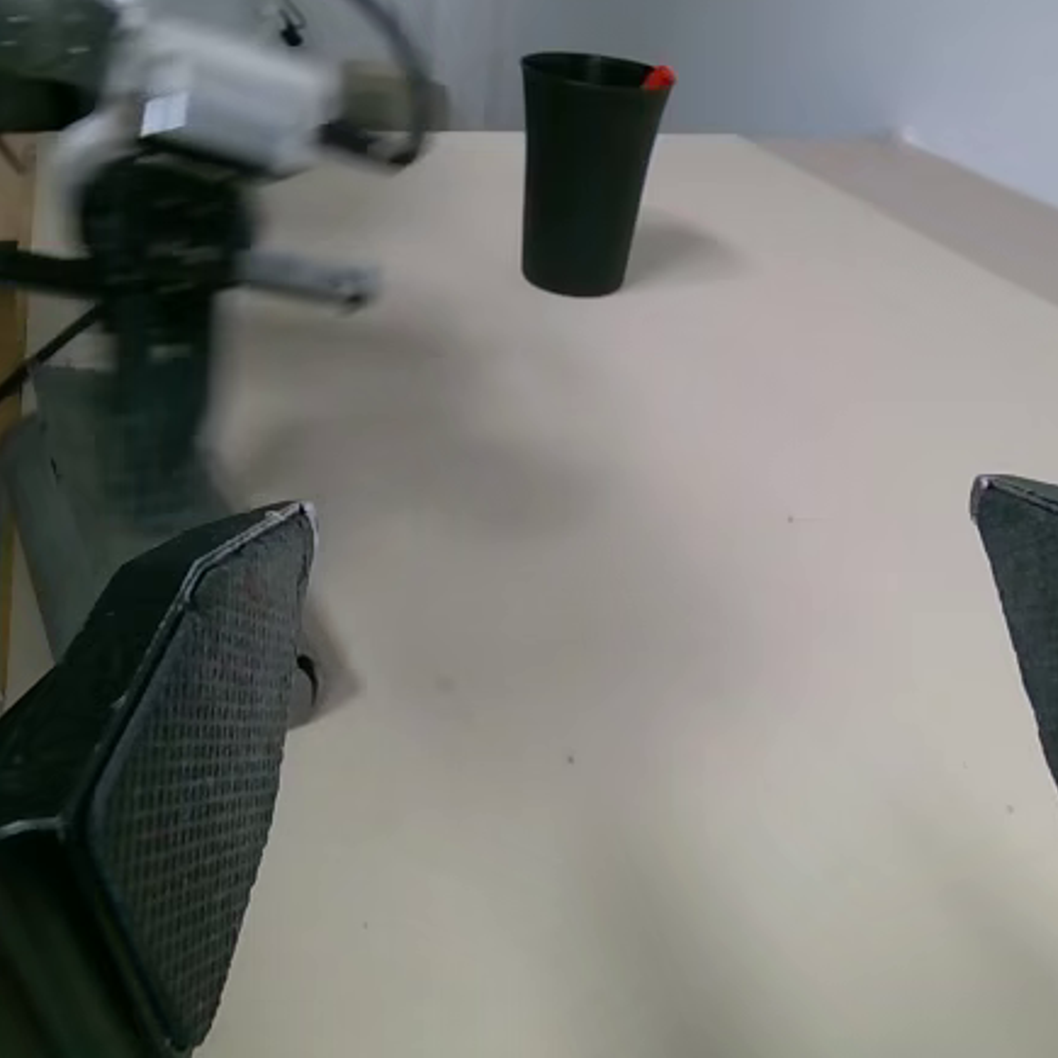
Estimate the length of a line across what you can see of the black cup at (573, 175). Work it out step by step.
True size ≈ 6.2 cm
Opposite edges: (526, 175), (645, 175)
Apparent size = 645 - 526 = 119 px
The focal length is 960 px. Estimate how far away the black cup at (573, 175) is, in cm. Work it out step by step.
Distance from the camera = focal length * true size / apparent size = 960 * 6.2 / 119 = 50.0 cm
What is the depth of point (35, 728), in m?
0.061
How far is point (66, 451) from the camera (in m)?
0.300
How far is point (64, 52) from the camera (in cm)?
28.7
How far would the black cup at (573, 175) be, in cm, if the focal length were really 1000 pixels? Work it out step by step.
Distance from the camera = focal length * true size / apparent size = 1000 * 6.2 / 119 = 52.1 cm
